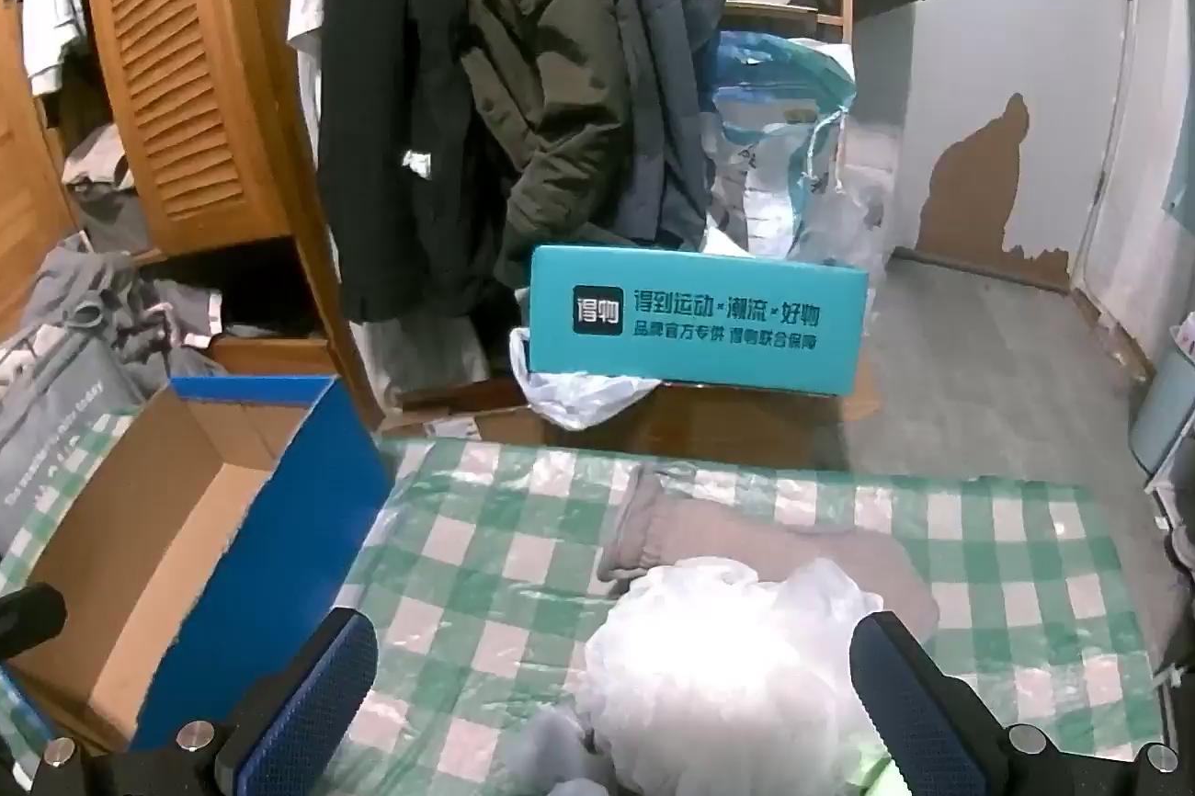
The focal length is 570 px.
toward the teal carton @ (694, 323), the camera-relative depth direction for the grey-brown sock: farther
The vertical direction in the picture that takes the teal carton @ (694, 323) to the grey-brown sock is down.
